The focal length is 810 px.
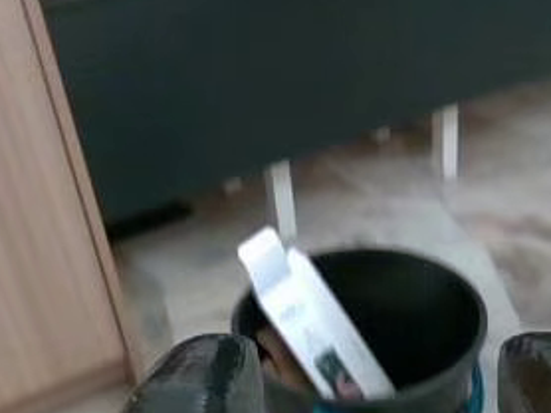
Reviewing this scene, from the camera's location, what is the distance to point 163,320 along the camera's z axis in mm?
1390

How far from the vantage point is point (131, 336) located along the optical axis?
46.00 inches

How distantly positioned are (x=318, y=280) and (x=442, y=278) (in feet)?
0.502

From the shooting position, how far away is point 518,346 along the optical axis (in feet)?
0.315

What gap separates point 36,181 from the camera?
1.018m

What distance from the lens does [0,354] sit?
1.082 metres

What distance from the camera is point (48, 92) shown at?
0.983 metres

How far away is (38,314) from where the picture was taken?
1088 mm

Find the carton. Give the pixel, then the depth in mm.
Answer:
(314, 318), 963 mm

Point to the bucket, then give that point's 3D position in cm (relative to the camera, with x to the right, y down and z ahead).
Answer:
(371, 404), at (9.6, 19.8, 78.5)

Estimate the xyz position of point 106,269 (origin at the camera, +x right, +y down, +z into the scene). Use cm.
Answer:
(-23.2, 8.7, 110.9)

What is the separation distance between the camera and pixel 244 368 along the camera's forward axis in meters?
0.089

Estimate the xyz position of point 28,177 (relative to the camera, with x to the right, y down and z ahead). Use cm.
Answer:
(-30.2, -3.3, 101.0)
